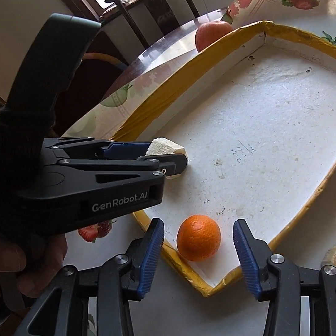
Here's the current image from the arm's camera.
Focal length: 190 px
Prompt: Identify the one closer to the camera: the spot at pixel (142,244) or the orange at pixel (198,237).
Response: That's the spot at pixel (142,244).

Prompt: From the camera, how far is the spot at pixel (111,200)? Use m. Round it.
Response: Maybe 0.08 m.

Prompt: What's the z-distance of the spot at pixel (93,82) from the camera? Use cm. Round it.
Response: 113 cm.

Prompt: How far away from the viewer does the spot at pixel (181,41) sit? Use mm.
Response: That's 434 mm.

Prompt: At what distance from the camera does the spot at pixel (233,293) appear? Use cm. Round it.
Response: The camera is 12 cm from the spot at pixel (233,293).

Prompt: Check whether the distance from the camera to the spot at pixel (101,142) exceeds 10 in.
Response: no

